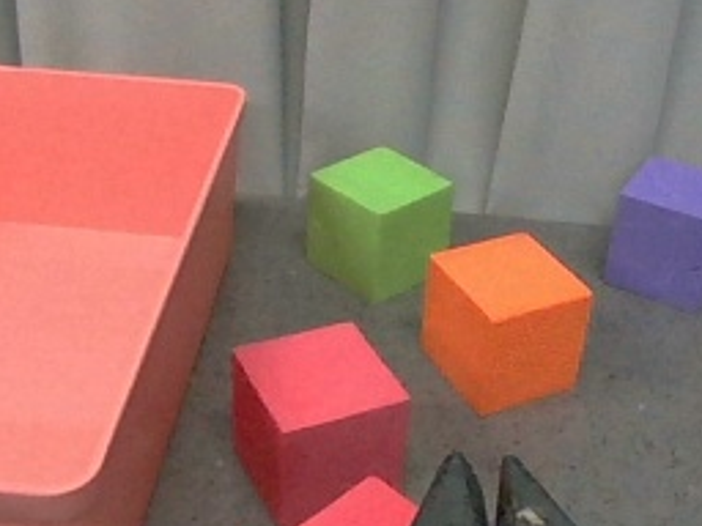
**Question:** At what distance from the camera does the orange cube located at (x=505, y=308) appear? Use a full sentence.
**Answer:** The orange cube located at (x=505, y=308) sits 52.4 centimetres from the camera.

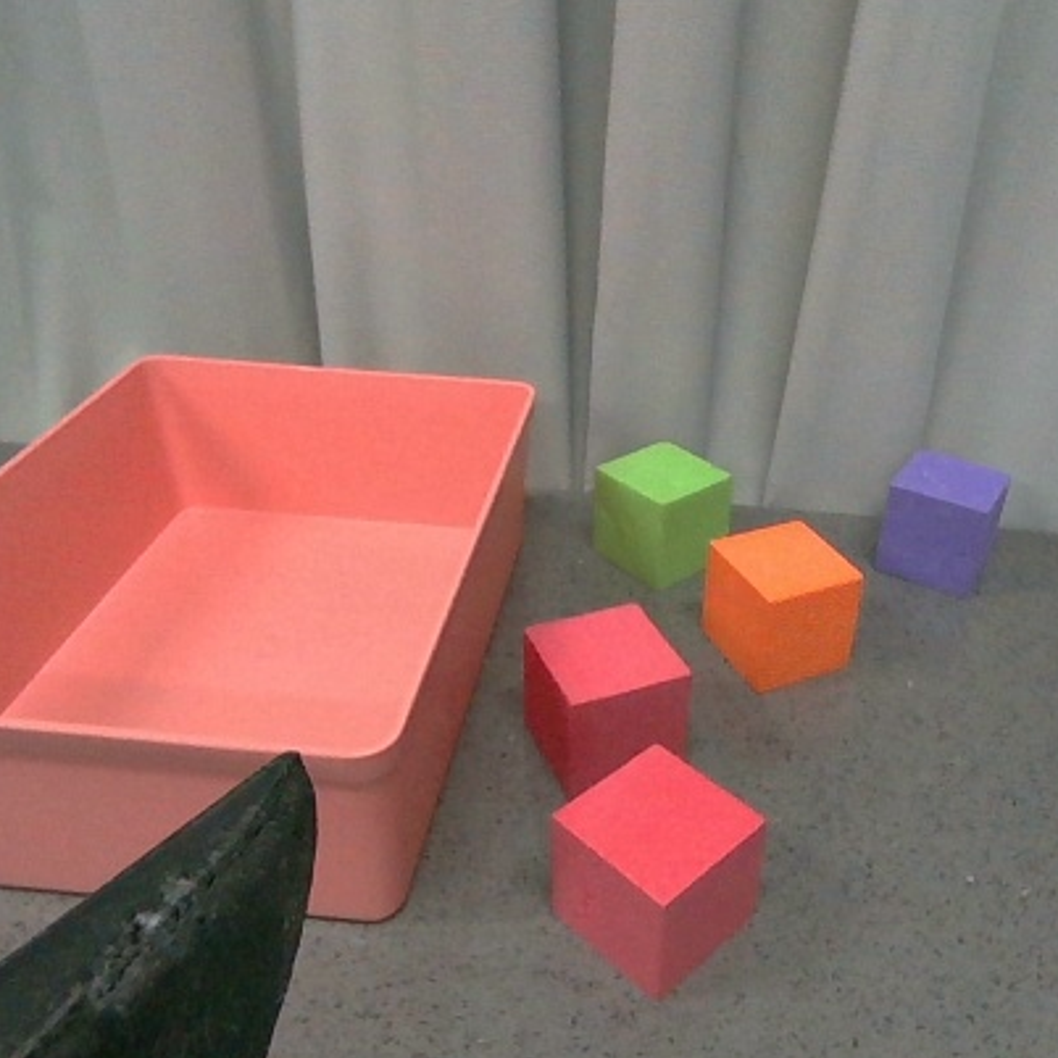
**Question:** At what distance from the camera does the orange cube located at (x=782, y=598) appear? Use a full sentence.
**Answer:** The orange cube located at (x=782, y=598) sits 52.6 centimetres from the camera.

